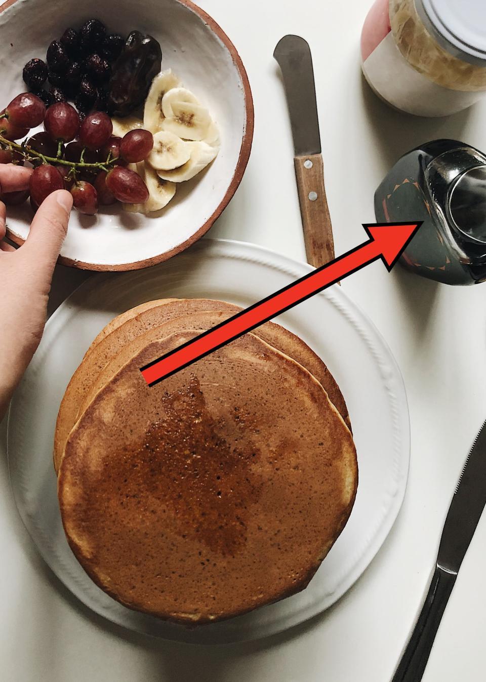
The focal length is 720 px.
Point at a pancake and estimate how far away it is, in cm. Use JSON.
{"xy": [207, 483], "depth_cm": 38.8}
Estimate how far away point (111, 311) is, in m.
0.440
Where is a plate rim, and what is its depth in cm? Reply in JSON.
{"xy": [377, 532], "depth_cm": 44.5}
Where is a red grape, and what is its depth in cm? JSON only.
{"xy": [127, 186], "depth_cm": 41.0}
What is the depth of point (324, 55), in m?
0.459
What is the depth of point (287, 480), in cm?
39.0
